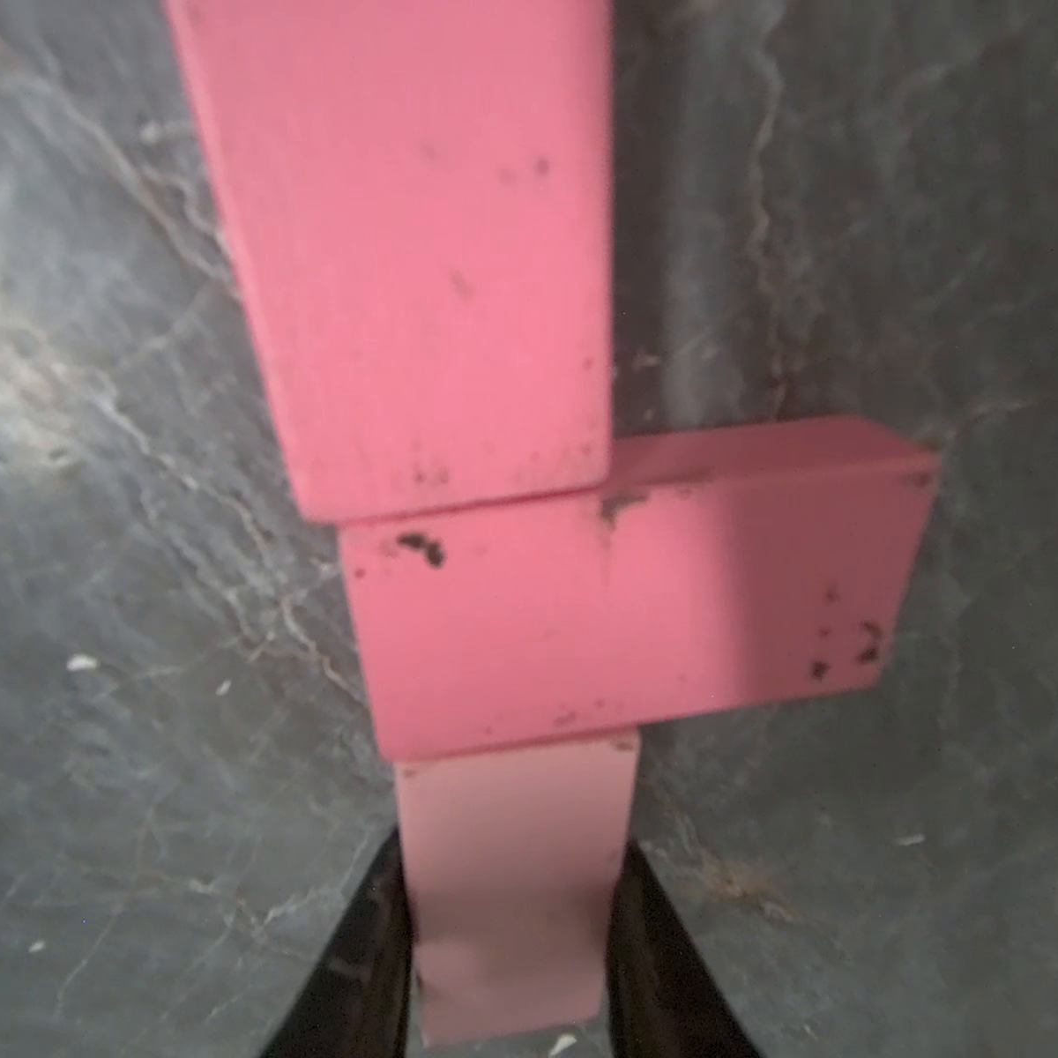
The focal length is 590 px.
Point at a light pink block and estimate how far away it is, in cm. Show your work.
Pixel: (515, 851)
Opposite edges: (410, 900), (616, 878)
Apparent size = √((616 - 410)² + (900 - 878)²) = 207 px
Real size ≈ 2.8 cm
Distance from the camera = focal length · real size / apparent size = 590 · 2.8 / 207 = 8.0 cm
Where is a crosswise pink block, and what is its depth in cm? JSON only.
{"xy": [623, 604], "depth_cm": 5.9}
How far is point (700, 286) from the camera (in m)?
0.063
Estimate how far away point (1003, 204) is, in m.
0.064
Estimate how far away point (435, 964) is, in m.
0.084
